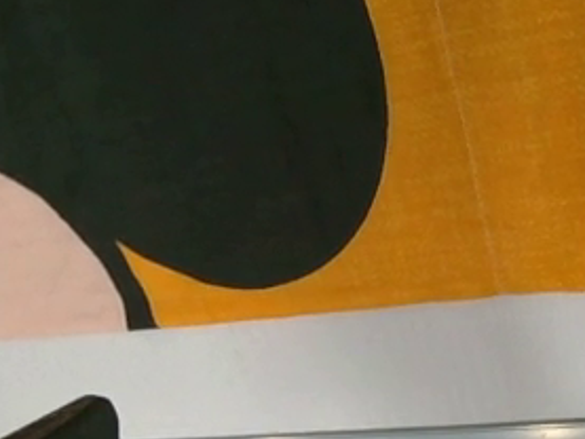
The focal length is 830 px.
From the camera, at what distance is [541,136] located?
0.219m

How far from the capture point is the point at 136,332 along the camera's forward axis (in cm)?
30.9

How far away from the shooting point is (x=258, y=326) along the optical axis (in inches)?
11.31

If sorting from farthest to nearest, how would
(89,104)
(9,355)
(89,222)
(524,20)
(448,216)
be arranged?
(9,355), (89,222), (89,104), (448,216), (524,20)

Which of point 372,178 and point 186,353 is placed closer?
point 372,178

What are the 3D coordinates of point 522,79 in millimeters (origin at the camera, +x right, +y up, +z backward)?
(60, 37, -215)

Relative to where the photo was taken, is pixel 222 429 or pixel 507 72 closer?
pixel 507 72

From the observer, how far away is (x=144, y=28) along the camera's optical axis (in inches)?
9.85

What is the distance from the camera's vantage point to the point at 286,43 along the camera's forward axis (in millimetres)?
236

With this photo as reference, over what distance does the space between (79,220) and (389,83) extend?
0.402 ft

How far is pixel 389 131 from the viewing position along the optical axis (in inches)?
9.29

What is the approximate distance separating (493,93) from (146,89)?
10.4 centimetres

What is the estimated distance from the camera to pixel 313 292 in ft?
0.885

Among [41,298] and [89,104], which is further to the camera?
[41,298]

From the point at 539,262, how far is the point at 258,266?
3.57 inches

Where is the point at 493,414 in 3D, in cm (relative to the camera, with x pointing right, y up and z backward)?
(6.7, -6.6, -26.9)

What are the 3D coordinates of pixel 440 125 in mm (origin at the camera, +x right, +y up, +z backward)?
(41, 26, -229)

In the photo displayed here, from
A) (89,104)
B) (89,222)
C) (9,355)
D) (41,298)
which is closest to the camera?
(89,104)

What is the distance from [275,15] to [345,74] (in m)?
0.025

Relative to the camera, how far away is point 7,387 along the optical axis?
34.9 centimetres

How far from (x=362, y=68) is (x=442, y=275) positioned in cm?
6.7

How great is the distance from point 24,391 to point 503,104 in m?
0.232

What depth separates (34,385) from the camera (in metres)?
0.342
